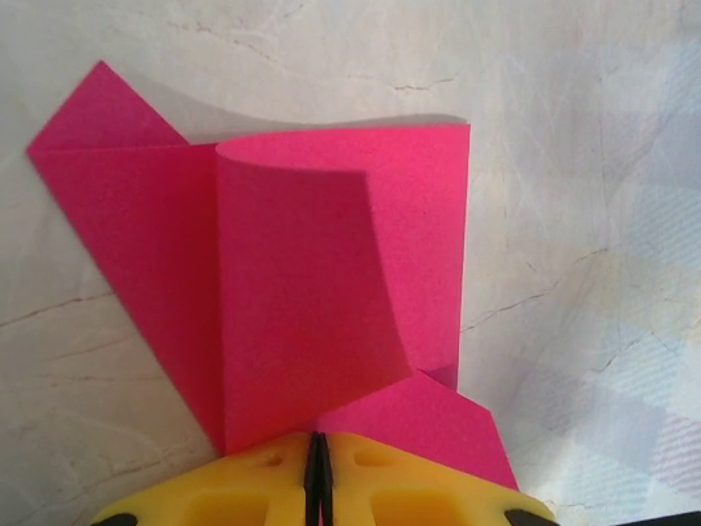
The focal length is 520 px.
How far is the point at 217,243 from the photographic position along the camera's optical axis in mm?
71

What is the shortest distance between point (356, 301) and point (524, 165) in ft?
0.203

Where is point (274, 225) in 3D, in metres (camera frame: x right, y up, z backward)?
(-0.011, 0.006, -0.077)

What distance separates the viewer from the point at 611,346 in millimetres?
207

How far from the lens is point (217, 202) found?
69 millimetres

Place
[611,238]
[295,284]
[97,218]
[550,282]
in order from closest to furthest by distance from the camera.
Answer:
[97,218]
[295,284]
[550,282]
[611,238]

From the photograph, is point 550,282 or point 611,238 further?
point 611,238

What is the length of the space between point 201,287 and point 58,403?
0.89 inches

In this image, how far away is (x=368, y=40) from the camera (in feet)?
0.276

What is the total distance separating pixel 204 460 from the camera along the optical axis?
0.256 ft

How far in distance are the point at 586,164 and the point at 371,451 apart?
0.371 ft

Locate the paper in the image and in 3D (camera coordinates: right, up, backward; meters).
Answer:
[335, 275], at (-0.003, -0.002, -0.088)

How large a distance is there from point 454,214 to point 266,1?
57 mm

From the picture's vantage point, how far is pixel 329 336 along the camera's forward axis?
0.090m

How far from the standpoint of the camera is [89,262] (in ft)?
0.196

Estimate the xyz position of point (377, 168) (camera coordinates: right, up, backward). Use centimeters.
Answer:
(0.5, 1.6, -9.0)

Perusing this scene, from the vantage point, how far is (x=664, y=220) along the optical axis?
0.717ft

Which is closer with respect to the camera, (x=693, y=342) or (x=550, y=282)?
(x=550, y=282)
